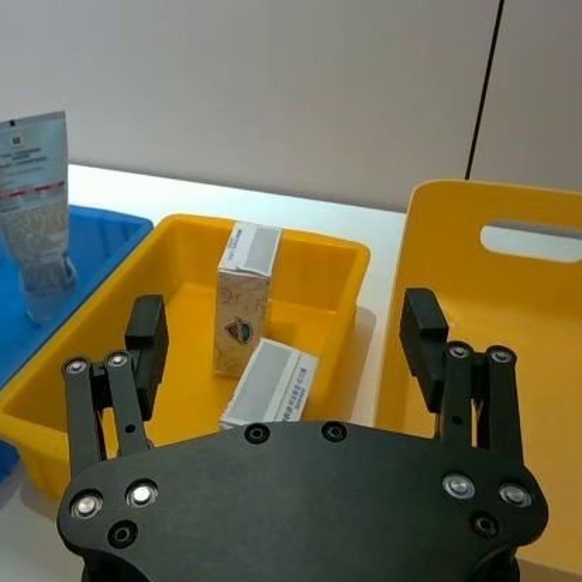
The estimated width of the beige box at (250,254) is 1.3 in.
In this photo, of the beige box at (250,254) and the white box at (275,384), the one closer to the camera is the white box.
The estimate for the length of the beige box at (250,254) is 4.3 in.
